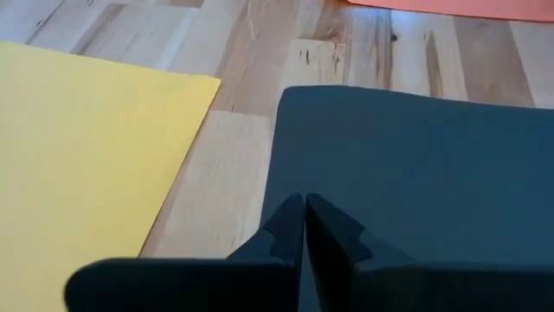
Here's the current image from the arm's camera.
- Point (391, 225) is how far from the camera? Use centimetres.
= 15.1
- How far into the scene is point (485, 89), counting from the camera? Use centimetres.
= 19.7
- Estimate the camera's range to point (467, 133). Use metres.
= 0.179
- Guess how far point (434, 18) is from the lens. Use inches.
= 9.3
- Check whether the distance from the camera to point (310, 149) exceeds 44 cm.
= No
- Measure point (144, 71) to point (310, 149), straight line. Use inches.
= 5.6
